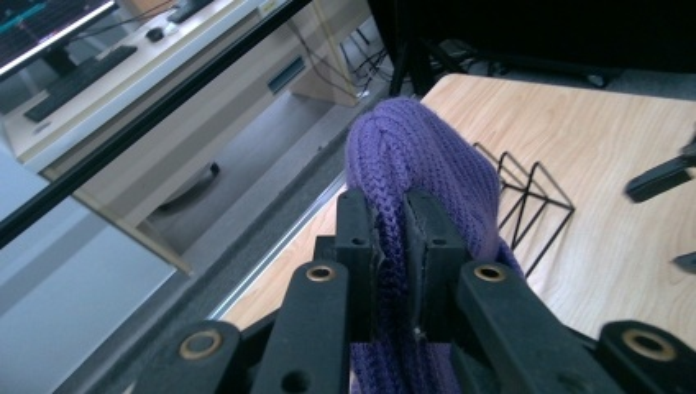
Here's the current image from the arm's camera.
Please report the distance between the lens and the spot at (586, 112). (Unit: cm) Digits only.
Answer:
55.7
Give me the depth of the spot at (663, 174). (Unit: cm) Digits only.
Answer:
26.4
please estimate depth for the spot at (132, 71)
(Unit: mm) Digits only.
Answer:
1177
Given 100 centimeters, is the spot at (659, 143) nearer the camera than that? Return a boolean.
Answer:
true
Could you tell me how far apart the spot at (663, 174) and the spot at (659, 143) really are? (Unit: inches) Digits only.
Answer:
11.5
